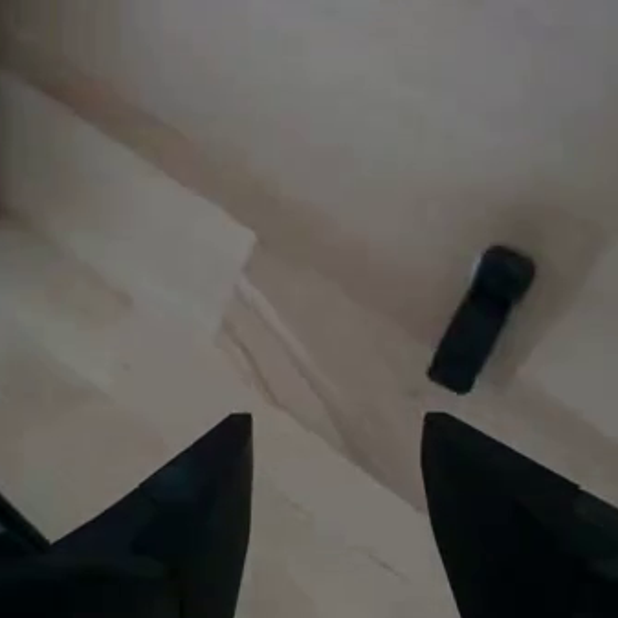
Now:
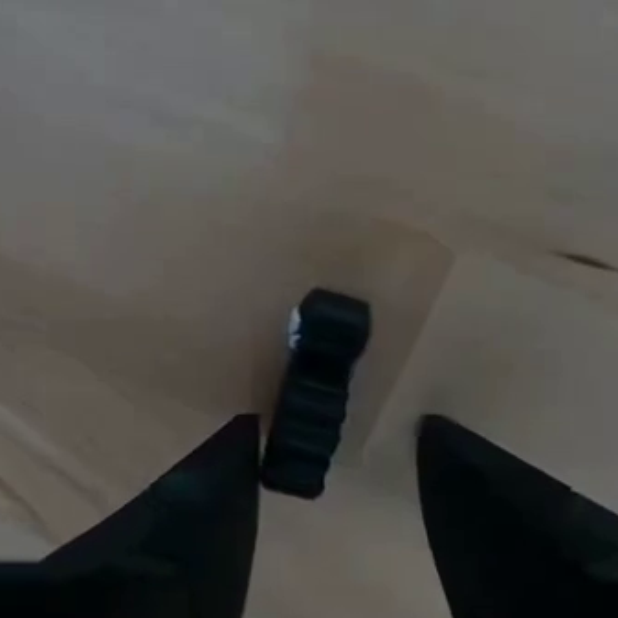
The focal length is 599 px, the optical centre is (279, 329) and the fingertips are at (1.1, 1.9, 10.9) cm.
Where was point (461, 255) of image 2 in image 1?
[616, 237]
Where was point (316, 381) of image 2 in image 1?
[484, 306]
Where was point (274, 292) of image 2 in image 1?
[468, 244]
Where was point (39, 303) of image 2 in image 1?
[303, 230]
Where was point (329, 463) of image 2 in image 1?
[479, 370]
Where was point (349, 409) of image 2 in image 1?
[502, 335]
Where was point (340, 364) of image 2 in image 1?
[502, 301]
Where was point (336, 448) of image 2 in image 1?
[486, 359]
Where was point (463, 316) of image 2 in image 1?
[610, 283]
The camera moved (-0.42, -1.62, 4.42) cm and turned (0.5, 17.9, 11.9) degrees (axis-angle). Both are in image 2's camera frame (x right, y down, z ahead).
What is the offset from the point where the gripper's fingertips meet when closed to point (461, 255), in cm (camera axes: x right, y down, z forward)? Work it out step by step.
In image 1: (616, 237)
Lens distortion: small
Without the rotation = (616, 237) rotated by (-0.5, -17.9, -11.9) degrees = (379, 210)
Shift in x = 379 - 461 = -82 px
Pixels from centre = 379 - 279 = 100 px
Depth = (focal length * move right - pixels from centre * move ahead) / shift = (599 * (-0.42) - 100 * 4.42) / (-82) = (-251.58 - 442) / (-82) = -693.58 / (-82) = 8.5 cm
Right of the camera = (x - centre x) * depth / focal length = (461 - 279) * 8.5 / 599 = 2.6 cm
Down from the camera = (y - centre y) * depth / focal length = (255 - 329) * 8.5 / 599 = -1.1 cm
From the fingertips = (right, down, depth) - fingertips = (2.6, -1.1, 8.5) - (1.1, 1.9, 10.9) = (1.5, -3.0, -2.4) cm
Between the fingers? no
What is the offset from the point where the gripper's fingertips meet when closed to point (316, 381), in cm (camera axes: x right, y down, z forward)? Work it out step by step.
In image 1: (484, 306)
Lens distortion: small
Without the rotation = (484, 306) rotated by (-0.5, -17.9, -11.9) degrees = (283, 292)
Shift in y = 292 - 381 = -89 px
Pixels from centre = 292 - 329 = -37 px
Depth = (focal length * move down - pixels from centre * move ahead) / shift = (599 * (-1.62) - (-37) * 4.42) / (-89) = (-970.38 - (-163.54)) / (-89) = -806.84 / (-89) = 9.1 cm
Right of the camera = (x - centre x) * depth / focal length = (316 - 279) * 9.1 / 599 = 0.6 cm
Down from the camera = (y - centre y) * depth / focal length = (381 - 329) * 9.1 / 599 = 0.8 cm
From the fingertips = (right, down, depth) - fingertips = (0.6, 0.8, 9.1) - (1.1, 1.9, 10.9) = (-0.5, -1.1, -1.8) cm
Between the fingers? maybe
